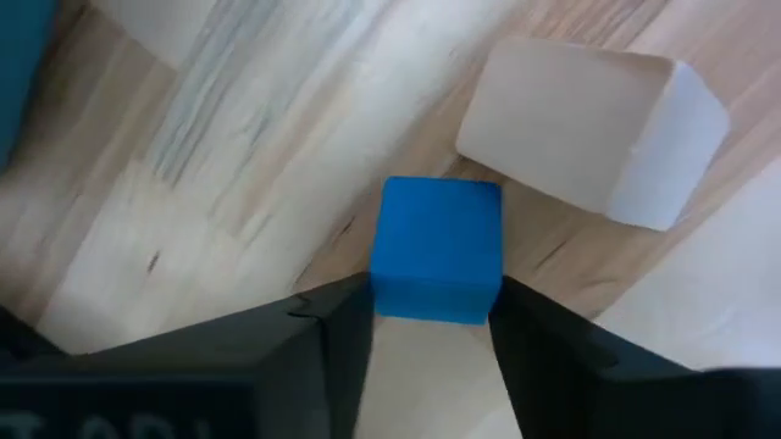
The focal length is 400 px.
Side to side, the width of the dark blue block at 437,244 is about 1.2in.
